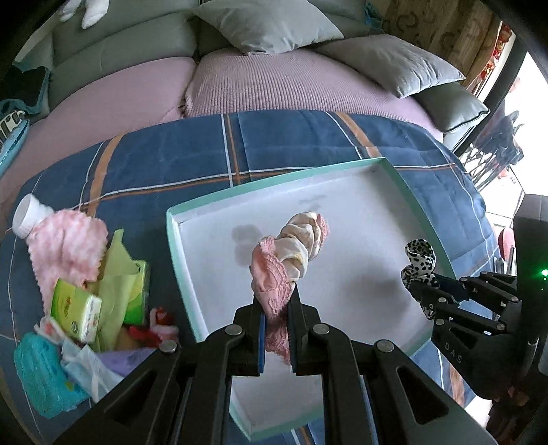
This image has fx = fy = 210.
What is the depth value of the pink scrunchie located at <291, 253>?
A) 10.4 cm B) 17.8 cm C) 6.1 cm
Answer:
A
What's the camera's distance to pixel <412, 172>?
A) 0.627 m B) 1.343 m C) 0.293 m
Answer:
C
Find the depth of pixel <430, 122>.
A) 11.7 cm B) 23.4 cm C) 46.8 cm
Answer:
C
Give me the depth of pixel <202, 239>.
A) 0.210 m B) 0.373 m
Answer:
A
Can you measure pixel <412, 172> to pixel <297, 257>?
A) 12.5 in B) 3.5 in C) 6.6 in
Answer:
A
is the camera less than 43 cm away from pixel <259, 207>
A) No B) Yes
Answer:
B
